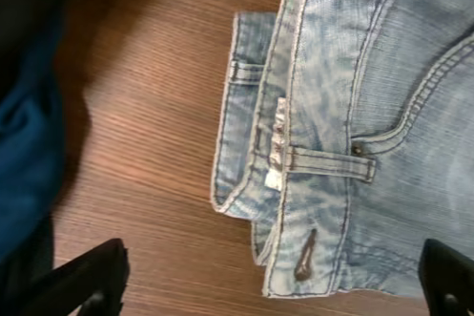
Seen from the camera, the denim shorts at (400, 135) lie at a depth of 0.19 meters.
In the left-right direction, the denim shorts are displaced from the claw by 0.08 meters right.
